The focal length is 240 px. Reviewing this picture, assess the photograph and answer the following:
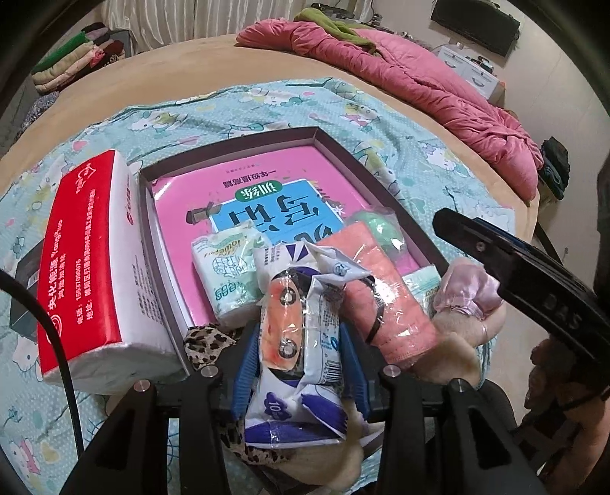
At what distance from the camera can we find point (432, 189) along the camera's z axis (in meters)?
0.295

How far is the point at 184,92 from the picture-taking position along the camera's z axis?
13.83 inches

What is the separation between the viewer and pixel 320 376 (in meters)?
0.095

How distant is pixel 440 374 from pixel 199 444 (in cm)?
13.9

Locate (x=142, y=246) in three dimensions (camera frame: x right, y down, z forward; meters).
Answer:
(-0.120, -0.015, 0.145)

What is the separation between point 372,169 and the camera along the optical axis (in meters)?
0.275

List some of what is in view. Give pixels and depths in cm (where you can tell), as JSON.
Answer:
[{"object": "small pale green tissue pack", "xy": [225, 273], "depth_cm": 14.3}, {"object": "leopard-print cloth", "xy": [204, 339], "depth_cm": 12.6}, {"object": "wrapped salmon-pink towel roll", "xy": [386, 293], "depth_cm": 12.6}, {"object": "large red-and-white tissue brick", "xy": [91, 267]}, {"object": "shallow dark-rimmed cardboard tray", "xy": [146, 213], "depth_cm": 17.5}]

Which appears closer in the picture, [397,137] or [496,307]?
[496,307]

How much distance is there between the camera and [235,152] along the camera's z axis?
0.239 metres

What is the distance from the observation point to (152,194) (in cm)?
19.2

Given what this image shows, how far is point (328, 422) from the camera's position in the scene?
0.083 meters

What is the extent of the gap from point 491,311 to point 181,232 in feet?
0.853

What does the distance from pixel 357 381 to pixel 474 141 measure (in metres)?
0.685

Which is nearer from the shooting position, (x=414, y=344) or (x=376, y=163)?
(x=414, y=344)

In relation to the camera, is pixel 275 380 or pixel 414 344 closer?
pixel 275 380

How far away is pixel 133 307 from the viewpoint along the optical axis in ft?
0.313

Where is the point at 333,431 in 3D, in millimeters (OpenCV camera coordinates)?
(14, 73, 84)

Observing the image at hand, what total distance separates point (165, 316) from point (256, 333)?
0.229ft
